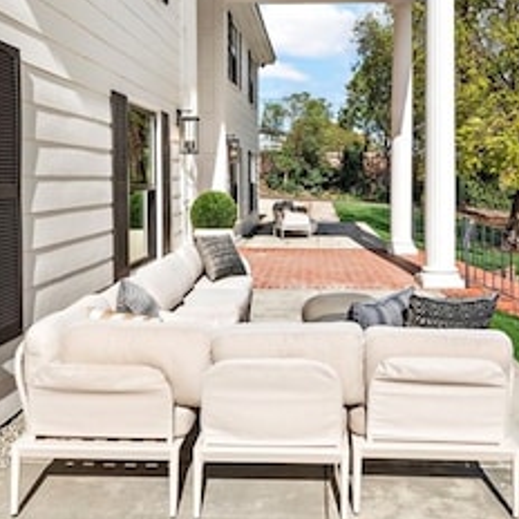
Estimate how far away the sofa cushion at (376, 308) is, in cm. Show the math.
Opposite edges: (347, 317), (409, 303)
True size ~ 38.3 cm
Size in pixels = sqrt((409 - 347)**2 + (317 - 303)**2) = 64 px
Focal length ~ 590 px
Depth = focal length * true size / size in pixels = 590 * 38.3 / 64 = 353.1 cm
